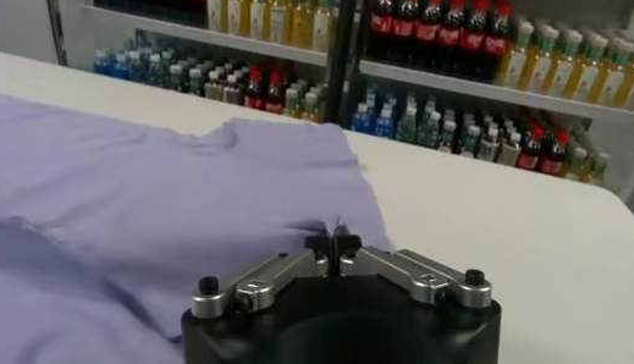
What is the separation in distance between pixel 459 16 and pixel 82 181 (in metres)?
1.16

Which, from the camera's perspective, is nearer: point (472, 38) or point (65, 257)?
point (65, 257)

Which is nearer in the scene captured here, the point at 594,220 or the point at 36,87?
the point at 594,220

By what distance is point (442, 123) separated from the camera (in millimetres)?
1368

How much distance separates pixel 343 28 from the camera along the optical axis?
1.17 m

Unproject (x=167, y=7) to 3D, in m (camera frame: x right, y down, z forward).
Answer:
(-0.501, -0.588, 1.391)

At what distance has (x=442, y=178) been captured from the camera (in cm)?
48.2

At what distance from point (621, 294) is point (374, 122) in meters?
1.10

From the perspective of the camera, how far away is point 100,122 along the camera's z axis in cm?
49.2

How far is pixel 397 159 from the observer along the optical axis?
1.691 ft

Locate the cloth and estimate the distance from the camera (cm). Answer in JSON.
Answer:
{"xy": [132, 207], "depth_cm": 35.4}

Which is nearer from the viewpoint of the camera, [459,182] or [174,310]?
[174,310]

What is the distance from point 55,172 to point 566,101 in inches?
51.19

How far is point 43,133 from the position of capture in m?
0.45

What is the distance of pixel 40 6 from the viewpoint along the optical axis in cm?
213.6

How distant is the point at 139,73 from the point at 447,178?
1340 millimetres

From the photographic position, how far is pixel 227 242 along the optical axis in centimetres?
31.7

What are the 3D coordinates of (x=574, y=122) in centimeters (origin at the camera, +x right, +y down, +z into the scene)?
(96.7, -22.2, 144.8)
